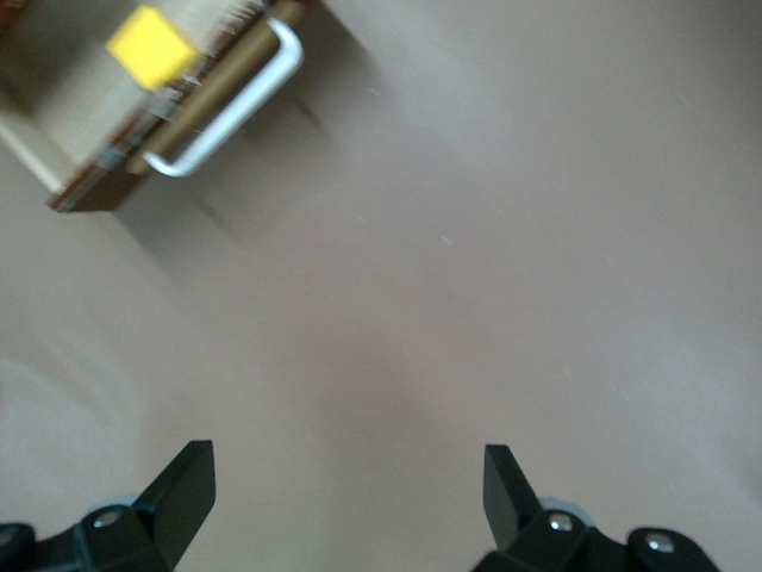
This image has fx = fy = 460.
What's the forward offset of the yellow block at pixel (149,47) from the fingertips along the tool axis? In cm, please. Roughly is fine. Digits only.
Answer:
24
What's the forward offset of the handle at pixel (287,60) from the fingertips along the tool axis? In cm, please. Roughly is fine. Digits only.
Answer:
26
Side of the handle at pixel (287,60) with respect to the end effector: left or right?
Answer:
left
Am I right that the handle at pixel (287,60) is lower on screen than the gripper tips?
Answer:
no
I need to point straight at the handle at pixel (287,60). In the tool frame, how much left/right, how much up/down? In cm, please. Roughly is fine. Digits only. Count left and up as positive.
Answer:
[7, 23]
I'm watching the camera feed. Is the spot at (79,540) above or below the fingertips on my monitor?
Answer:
below
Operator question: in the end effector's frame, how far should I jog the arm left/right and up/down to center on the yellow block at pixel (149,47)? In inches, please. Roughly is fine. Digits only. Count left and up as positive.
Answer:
[7, 9]
